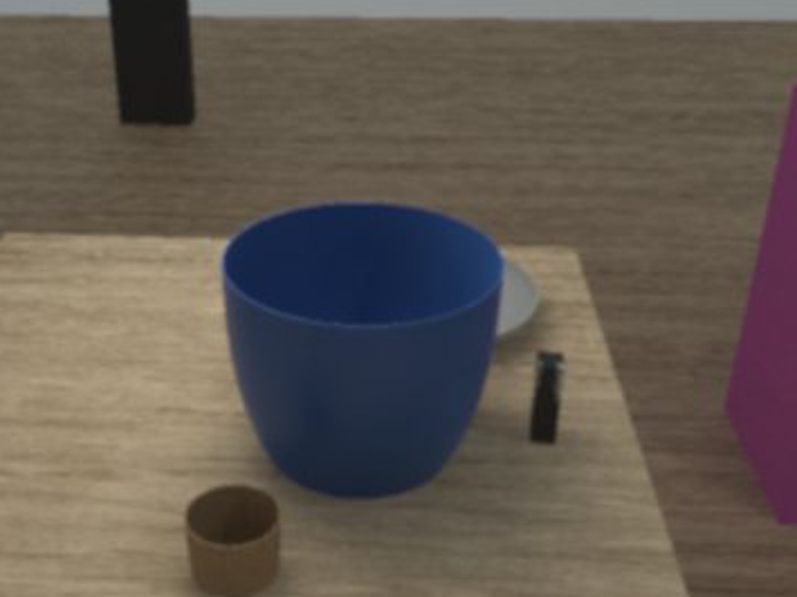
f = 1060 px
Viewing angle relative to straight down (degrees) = 62
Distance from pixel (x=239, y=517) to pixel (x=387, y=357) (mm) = 193
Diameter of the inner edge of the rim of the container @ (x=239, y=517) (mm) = 75
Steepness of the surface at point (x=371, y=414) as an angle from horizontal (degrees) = 84
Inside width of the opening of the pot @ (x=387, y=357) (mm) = 248
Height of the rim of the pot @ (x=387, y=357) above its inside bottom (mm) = 194
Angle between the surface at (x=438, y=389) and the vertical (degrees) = 4
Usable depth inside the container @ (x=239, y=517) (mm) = 54
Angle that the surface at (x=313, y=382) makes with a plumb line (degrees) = 3
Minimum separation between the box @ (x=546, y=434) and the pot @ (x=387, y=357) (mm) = 48
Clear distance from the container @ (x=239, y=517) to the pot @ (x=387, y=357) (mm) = 57
